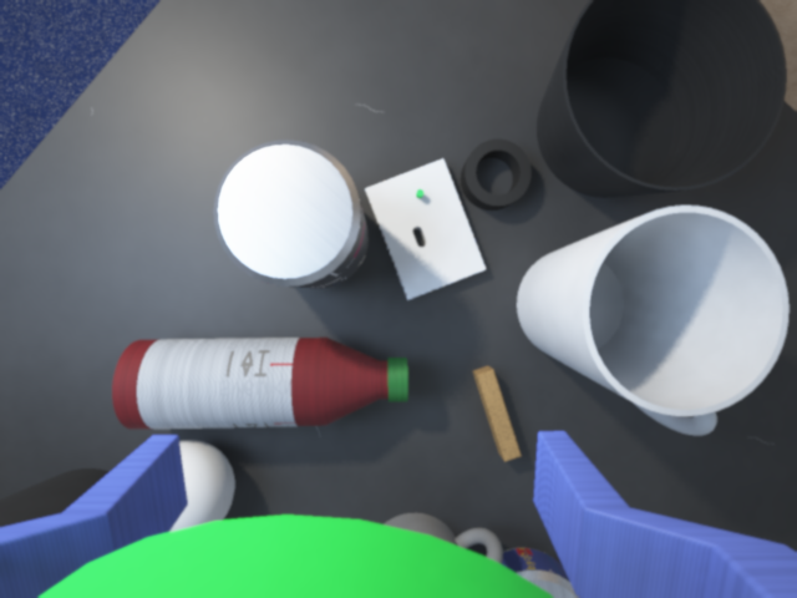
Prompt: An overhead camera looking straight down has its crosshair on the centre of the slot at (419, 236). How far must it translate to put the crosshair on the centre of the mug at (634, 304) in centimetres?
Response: 12.7 cm

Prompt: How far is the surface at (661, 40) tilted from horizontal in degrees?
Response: 80°

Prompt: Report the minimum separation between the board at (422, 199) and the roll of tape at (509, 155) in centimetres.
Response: 0.7 cm

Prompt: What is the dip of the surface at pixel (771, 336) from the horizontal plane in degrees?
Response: 86°

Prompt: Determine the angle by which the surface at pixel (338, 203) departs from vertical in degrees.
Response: 90°

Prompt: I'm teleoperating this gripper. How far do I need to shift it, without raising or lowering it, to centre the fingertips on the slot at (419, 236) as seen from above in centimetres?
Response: 8.8 cm

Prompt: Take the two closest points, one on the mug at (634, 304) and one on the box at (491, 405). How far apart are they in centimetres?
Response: 3.6 cm

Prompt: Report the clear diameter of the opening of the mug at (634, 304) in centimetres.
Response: 9.4 cm

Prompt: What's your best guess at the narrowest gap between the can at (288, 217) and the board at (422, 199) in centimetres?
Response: 0.8 cm

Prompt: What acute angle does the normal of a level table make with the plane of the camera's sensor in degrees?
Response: 88°

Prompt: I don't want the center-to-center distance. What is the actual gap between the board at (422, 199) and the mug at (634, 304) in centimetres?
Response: 3.0 cm

